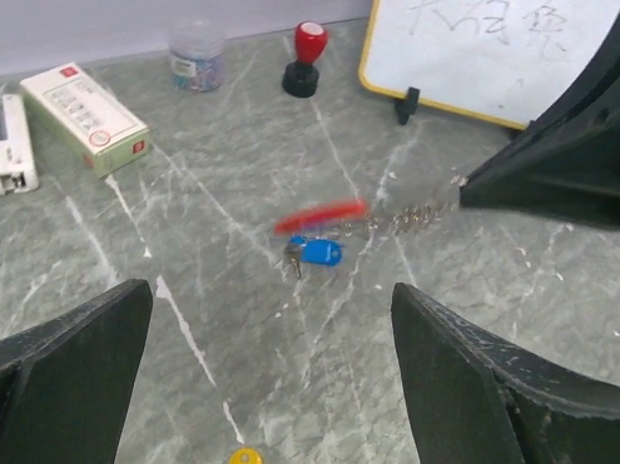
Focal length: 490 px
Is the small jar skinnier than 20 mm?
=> No
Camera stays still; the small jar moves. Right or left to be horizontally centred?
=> right
